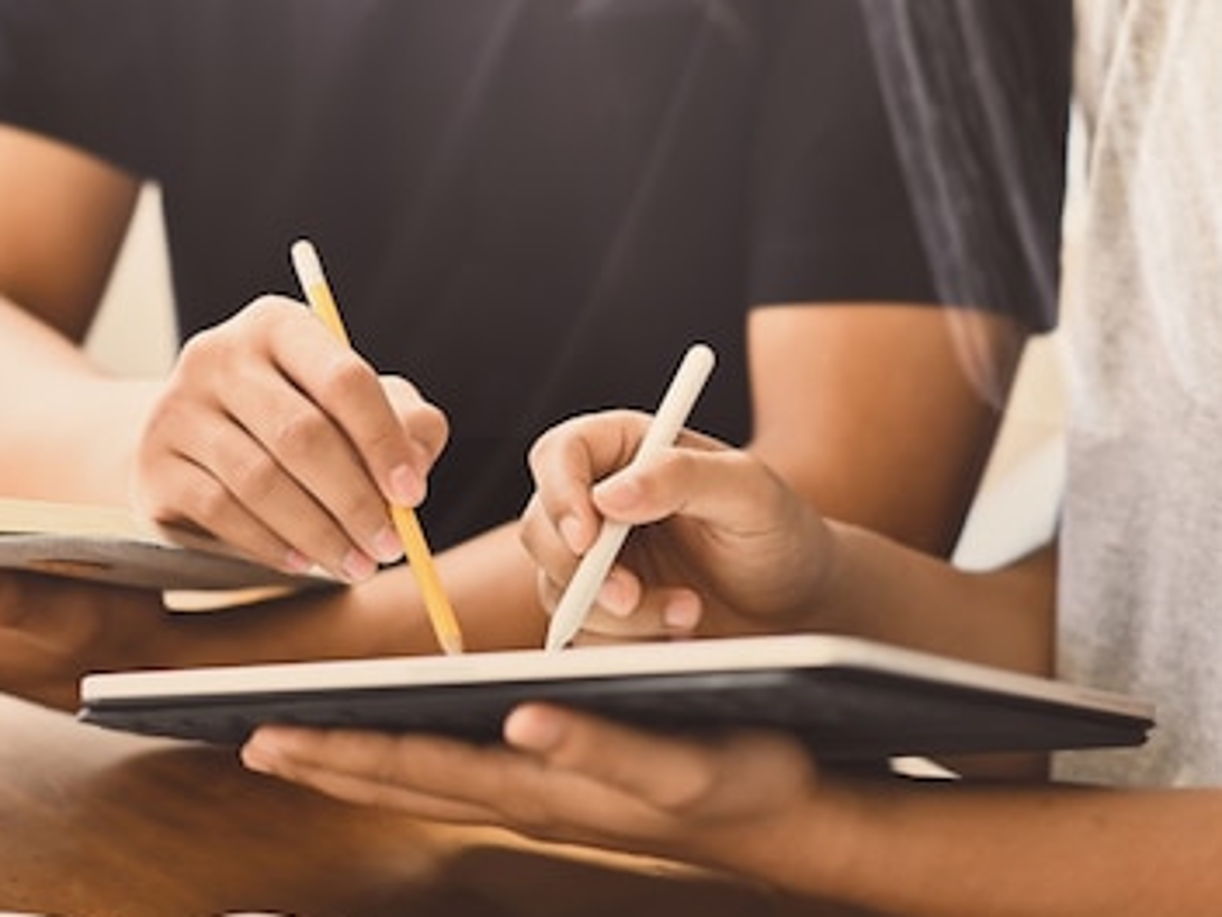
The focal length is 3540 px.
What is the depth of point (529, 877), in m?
1.008
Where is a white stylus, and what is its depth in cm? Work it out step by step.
Pixel: (616, 529)
Edge pixels: (553, 647), (706, 345)
Apparent size = √((706 − 553)² + (647 − 345)²) = 339 px
Real size ≈ 9.6 cm
Distance = focal length × real size ÷ apparent size = 3540 × 9.6 ÷ 339 = 100.2 cm
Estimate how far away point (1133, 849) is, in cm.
94.3
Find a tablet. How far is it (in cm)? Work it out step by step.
Pixel: (643, 689)
Edge pixels: (91, 689), (1143, 710)
Apparent size = √((1143 − 91)² + (710 − 689)²) = 1052 px
Real size ≈ 25.4 cm
Distance = focal length × real size ÷ apparent size = 3540 × 25.4 ÷ 1052 = 85.5 cm
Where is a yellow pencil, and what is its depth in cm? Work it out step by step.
Pixel: (400, 515)
Edge pixels: (300, 241), (456, 651)
Apparent size = √((456 − 300)² + (651 − 241)²) = 439 px
Real size ≈ 13.4 cm
Distance = focal length × real size ÷ apparent size = 3540 × 13.4 ÷ 439 = 108.1 cm
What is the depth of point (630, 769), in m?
0.874
